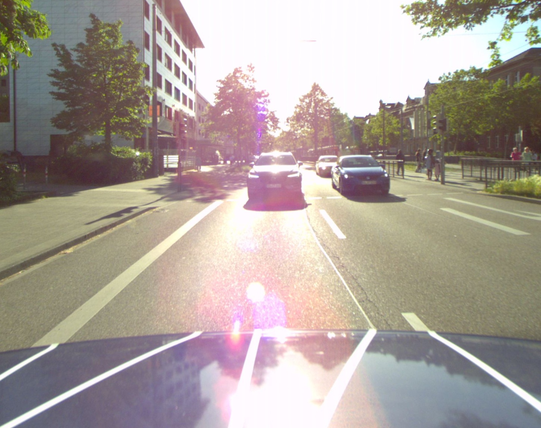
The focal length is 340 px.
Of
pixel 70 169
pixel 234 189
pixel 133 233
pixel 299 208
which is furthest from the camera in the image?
pixel 70 169

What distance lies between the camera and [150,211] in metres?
9.94

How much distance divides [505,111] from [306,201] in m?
40.6

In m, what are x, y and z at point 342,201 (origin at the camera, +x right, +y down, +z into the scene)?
(2.46, -0.48, 11.89)

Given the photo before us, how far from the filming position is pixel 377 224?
8.00 m

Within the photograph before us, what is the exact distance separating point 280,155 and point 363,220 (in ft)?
21.3

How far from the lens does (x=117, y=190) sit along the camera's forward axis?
15.5 metres

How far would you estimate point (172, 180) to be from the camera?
21247mm

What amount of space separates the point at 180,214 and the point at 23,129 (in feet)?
97.2

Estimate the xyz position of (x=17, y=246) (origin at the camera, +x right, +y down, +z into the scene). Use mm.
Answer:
(-4539, 578, 6064)

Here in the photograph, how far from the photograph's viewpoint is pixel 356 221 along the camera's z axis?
8.39 metres

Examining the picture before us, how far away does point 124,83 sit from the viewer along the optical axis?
18041 mm

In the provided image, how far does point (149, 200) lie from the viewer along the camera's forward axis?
12625 mm

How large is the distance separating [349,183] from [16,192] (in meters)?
11.0

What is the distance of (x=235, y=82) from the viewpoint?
114 ft

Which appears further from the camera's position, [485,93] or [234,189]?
[485,93]

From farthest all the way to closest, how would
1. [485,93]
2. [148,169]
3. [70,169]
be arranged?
1. [485,93]
2. [148,169]
3. [70,169]

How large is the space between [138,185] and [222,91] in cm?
1839

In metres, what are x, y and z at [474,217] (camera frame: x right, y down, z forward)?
(5.00, 0.03, 8.67)

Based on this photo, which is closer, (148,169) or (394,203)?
(394,203)

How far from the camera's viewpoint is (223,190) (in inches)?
649

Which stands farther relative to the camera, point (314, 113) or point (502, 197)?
point (314, 113)

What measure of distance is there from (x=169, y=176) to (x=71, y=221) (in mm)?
17217
